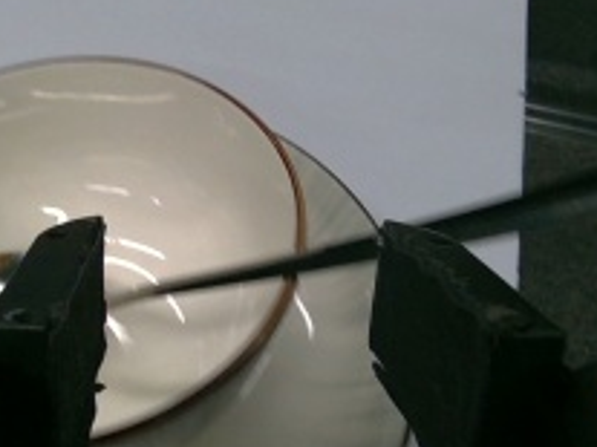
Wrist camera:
Distance of the bowl at (174, 162) from the lens? Answer in a sentence. Write 'absent' for anything that's not in the picture.
The range from the camera to the bowl at (174, 162) is 7.1 inches.
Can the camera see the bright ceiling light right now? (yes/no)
no
